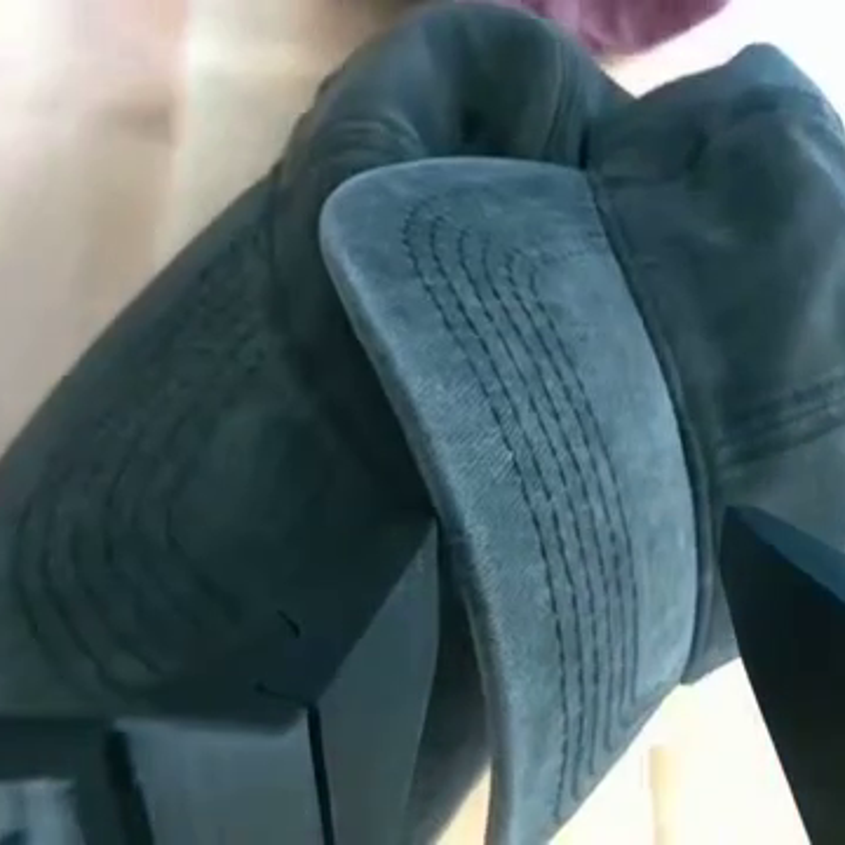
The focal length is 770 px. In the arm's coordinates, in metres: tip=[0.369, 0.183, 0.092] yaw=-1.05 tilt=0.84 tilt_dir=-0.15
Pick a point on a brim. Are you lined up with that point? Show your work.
Brim: at (470, 257)
Spot straight below the gripper: (579, 555)
Gap right in the picture: about -0.018 m
Gap up in the picture: about 0.045 m
Picture right, in the arm's axes = (cos(yaw), sin(yaw)) = (cos(-1.05), sin(-1.05)) = (0.498, -0.867)
Picture up, in the arm's axes = (-sin(yaw), cos(yaw)) = (0.867, 0.498)
Move = gap right * picture right + gap up * picture up = -0.018 * (0.498, -0.867) + 0.045 * (0.867, 0.498) = (0.030, 0.038) m
Goal = tip + move = (0.369, 0.183) + (0.030, 0.038) = (0.399, 0.221) m
Length of the move = sqrt(0.030^2 + 0.038^2) = 0.048 m
Lined up (within 0.02 m)? 0.048 >= 0.02, so no
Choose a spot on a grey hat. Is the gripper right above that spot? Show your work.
Grey hat: at (543, 348)
Spot straight below the gripper: (579, 555)
Gap right in the picture: about -0.006 m
Gap up in the picture: about 0.031 m
Picture right, in the arm's axes = (cos(yaw), sin(yaw)) = (cos(-1.05), sin(-1.05)) = (0.498, -0.867)
Picture up, in the arm's axes = (-sin(yaw), cos(yaw)) = (0.867, 0.498)
Move = gap right * picture right + gap up * picture up = -0.006 * (0.498, -0.867) + 0.031 * (0.867, 0.498) = (0.024, 0.021) m
Goal = tip + move = (0.369, 0.183) + (0.024, 0.021) = (0.393, 0.204) m
Length of the move = sqrt(0.024^2 + 0.021^2) = 0.032 m
Lined up (within 0.02 m)? 0.032 >= 0.02, so no
